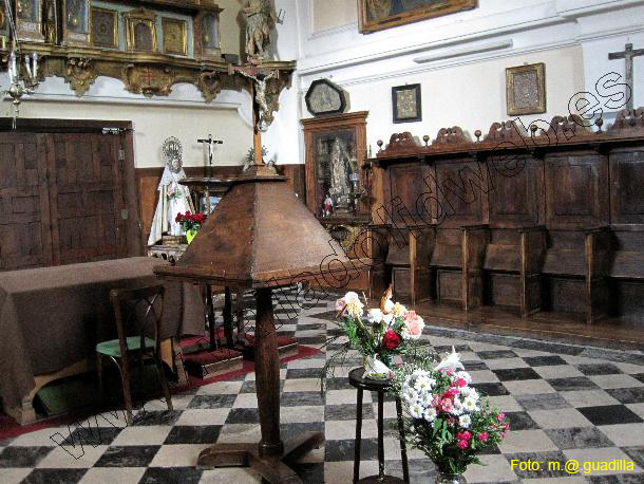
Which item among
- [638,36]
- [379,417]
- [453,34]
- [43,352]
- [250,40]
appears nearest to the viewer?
[379,417]

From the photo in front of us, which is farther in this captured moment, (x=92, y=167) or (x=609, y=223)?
(x=92, y=167)

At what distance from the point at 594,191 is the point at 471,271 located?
1422 mm

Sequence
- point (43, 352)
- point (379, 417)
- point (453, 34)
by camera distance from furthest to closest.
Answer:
point (453, 34), point (43, 352), point (379, 417)

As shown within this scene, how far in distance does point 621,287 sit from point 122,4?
6.47 m

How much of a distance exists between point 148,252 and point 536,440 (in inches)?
238

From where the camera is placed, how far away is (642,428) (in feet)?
13.4

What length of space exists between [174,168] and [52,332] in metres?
4.69

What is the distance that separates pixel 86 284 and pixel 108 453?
1.22 meters

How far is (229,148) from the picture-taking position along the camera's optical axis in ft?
31.9

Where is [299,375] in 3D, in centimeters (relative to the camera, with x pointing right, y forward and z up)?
(-18, 550, -106)

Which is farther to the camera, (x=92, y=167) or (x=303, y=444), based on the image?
(x=92, y=167)

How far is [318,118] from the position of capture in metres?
9.41

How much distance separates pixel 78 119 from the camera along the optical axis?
26.7ft

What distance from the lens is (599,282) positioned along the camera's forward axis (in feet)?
20.6

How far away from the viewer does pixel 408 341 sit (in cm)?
318

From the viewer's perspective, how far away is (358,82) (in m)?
9.00

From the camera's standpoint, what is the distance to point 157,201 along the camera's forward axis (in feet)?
29.1

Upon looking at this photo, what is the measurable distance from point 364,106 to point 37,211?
4.19m

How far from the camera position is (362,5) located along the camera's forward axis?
872 cm

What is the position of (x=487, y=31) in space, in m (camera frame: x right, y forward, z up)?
(1.79, 7.48, 2.28)

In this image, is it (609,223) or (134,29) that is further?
(134,29)

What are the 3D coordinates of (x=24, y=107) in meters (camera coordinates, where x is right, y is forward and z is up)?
(-3.31, 7.70, 1.50)
